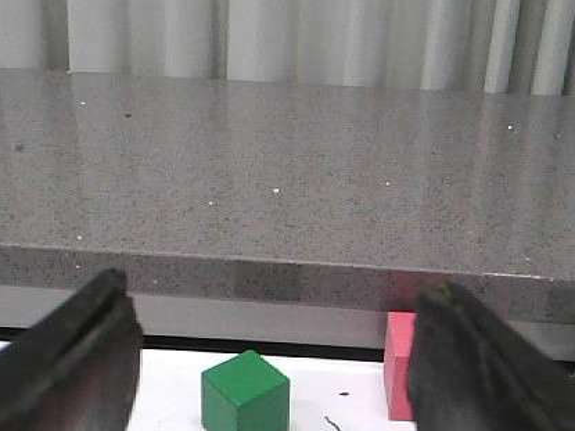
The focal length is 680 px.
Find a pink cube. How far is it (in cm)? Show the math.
Location: (399, 333)
Edge pixels: (397, 419), (400, 312)
Apparent span = sqrt((400 - 397)^2 + (419 - 312)^2) = 107 px
True span: about 8.2 cm
Depth = focal length * true span / apparent span = 680 * 8.2 / 107 = 52.1 cm
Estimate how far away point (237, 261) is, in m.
0.58
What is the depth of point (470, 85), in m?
1.19
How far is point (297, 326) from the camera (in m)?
0.60
